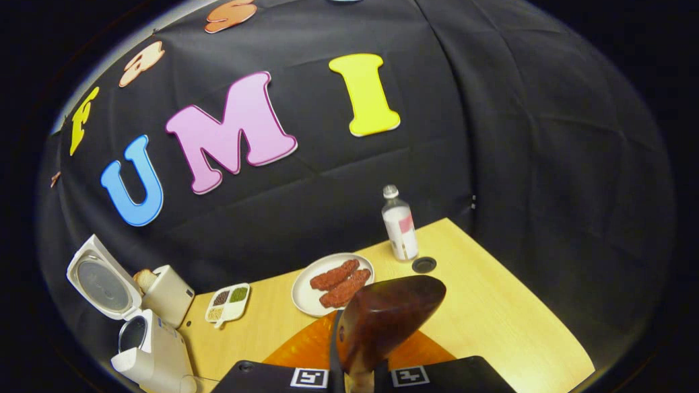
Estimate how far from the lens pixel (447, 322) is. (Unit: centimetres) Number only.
26.6
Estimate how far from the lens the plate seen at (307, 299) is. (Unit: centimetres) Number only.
41.7
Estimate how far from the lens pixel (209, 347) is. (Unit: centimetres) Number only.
31.0
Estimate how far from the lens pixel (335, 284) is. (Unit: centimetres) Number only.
43.5
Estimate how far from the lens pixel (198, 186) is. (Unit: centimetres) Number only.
52.2
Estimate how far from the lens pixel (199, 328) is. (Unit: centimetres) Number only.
38.3
